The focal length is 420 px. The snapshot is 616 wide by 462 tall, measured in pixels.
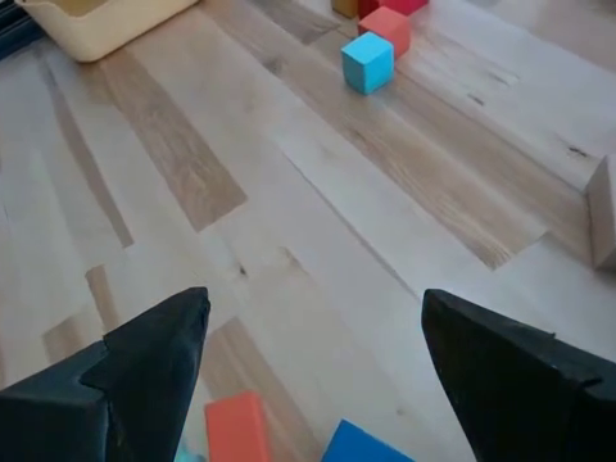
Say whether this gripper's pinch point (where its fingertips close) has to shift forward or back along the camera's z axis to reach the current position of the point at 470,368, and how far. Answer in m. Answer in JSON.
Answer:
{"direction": "back", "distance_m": 0.024}

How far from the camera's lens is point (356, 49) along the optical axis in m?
0.335

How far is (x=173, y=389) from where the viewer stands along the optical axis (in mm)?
81

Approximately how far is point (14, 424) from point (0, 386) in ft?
0.994

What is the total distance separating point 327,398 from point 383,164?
0.166 metres

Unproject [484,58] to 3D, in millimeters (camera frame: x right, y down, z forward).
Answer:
(142, -139, 346)

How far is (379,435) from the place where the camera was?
217mm

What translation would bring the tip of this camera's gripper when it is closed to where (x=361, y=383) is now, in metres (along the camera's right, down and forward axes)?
(0.027, 0.065, 0.122)

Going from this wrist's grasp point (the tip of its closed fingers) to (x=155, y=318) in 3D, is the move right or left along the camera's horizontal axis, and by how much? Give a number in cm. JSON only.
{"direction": "left", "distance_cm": 3.3}

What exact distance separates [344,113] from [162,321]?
28.9cm

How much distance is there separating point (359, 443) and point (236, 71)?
335 millimetres

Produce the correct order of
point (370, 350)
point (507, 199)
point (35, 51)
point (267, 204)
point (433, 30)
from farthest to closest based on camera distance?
1. point (35, 51)
2. point (433, 30)
3. point (267, 204)
4. point (507, 199)
5. point (370, 350)

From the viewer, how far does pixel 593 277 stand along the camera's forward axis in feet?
0.791

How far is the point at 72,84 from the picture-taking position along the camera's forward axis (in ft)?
1.452

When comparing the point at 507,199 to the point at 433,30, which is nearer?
the point at 507,199

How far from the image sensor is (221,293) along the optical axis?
0.275m

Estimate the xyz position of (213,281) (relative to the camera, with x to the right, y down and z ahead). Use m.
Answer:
(-0.065, 0.035, 0.281)

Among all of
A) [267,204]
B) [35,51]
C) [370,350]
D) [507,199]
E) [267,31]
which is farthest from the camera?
[35,51]

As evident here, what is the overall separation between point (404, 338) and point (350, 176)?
0.123 m

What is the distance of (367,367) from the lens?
0.235 metres

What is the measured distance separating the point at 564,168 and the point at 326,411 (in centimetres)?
21.5

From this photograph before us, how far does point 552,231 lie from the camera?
10.21 inches

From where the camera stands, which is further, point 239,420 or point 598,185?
point 598,185

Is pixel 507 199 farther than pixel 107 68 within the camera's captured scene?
No

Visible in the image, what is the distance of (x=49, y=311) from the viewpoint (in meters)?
0.292

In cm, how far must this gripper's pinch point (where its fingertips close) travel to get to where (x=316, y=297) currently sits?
15.5

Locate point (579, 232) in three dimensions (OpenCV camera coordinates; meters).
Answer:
(0.160, 0.001, 0.256)
